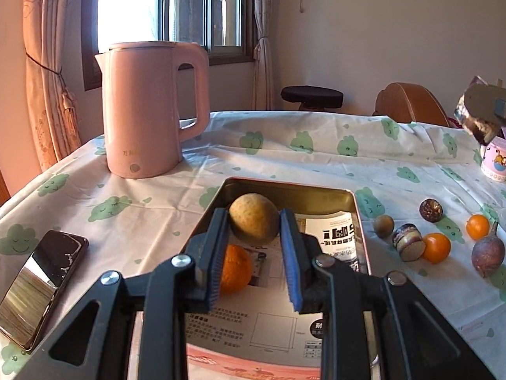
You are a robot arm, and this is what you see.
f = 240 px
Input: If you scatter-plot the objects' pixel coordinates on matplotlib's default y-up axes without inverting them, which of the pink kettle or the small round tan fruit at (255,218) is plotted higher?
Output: The small round tan fruit
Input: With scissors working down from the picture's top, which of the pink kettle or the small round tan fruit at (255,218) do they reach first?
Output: The pink kettle
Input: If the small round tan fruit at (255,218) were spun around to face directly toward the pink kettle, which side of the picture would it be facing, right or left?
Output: Left
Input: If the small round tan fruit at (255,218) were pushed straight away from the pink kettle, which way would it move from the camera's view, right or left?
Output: Right
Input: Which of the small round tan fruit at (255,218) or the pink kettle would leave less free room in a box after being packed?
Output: The pink kettle
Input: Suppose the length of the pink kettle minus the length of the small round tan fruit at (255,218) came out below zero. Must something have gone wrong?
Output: Yes
